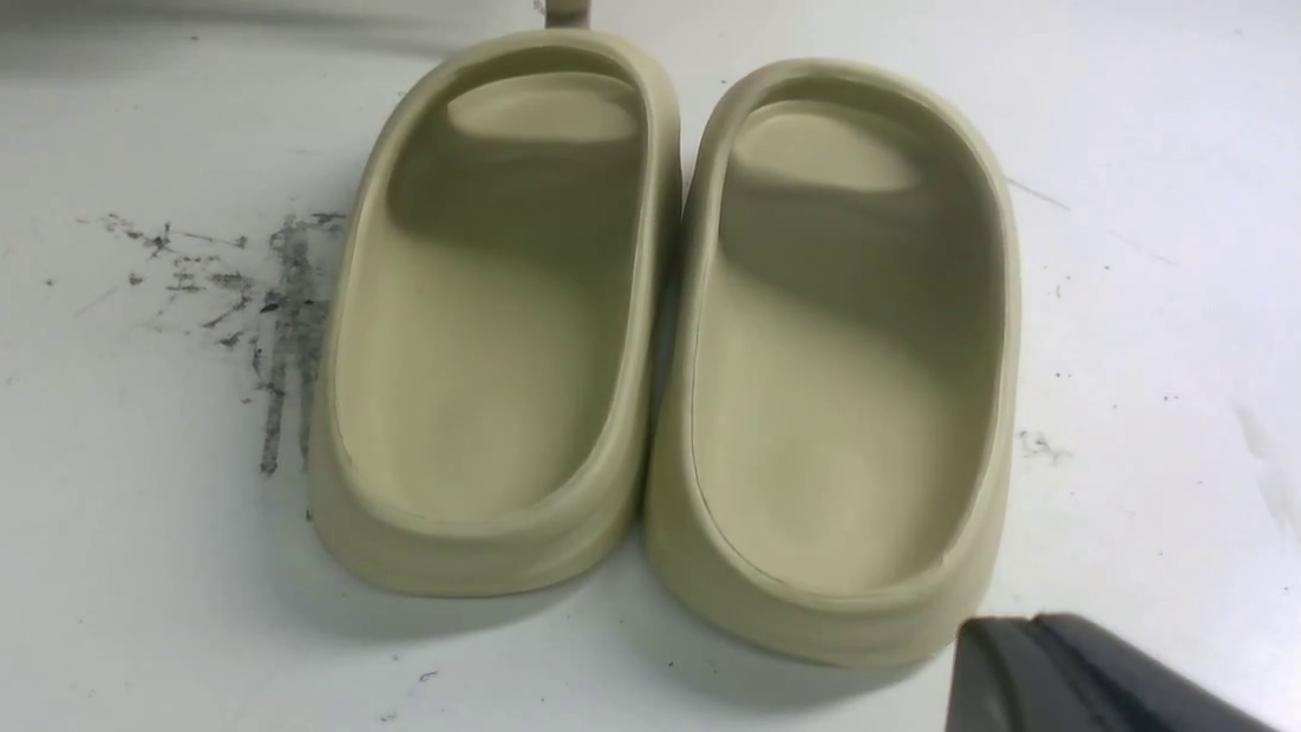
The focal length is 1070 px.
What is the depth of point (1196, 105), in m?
0.485
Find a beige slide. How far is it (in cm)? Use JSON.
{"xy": [826, 503], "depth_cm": 27.4}
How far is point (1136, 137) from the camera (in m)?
0.461
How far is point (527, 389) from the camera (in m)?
0.298
